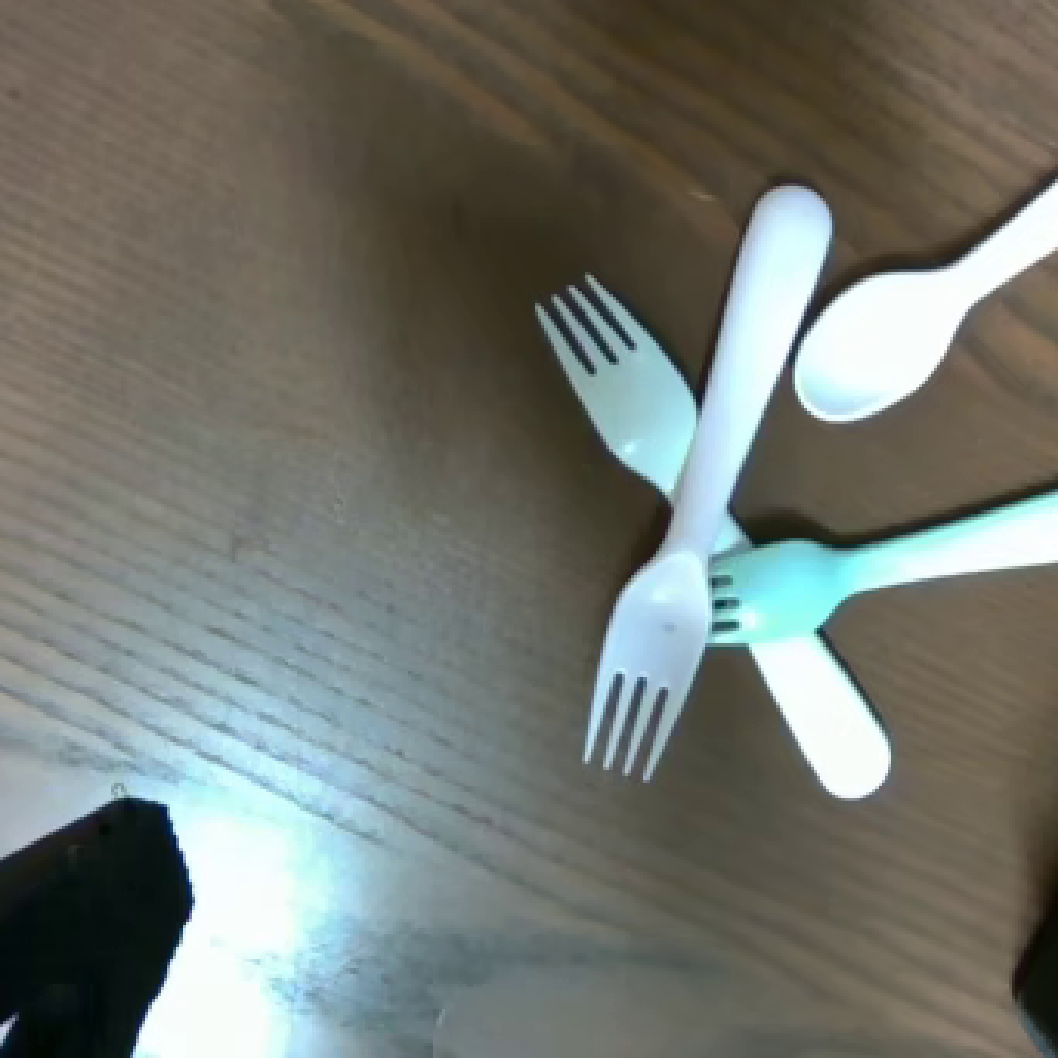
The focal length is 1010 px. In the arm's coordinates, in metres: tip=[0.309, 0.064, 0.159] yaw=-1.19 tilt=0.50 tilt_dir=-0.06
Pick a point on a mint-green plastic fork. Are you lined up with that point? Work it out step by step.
Mint-green plastic fork: pixel (787, 583)
Where the gripper would land: (482, 624)
Offset right in the image ≈ 0.079 m
Offset up in the image ≈ 0.011 m
Image right, in the arm's axes = (cos(yaw), sin(yaw)) = (cos(-1.19), sin(-1.19)) = (0.372, -0.928)
Image up, in the arm's axes = (-sin(yaw), cos(yaw)) = (0.928, 0.372)
Move = offset right × image right + offset up × image up = 0.079 × (0.372, -0.928) + 0.011 × (0.928, 0.372) = (0.040, -0.069) m
Goal = tip + move = (0.309, 0.064) + (0.040, -0.069) = (0.349, -0.005) m
Distance to move = √(0.040² + (-0.069)²) = 0.080 m
Lined up (within 0.02 m)? 0.080 ≥ 0.02, so no
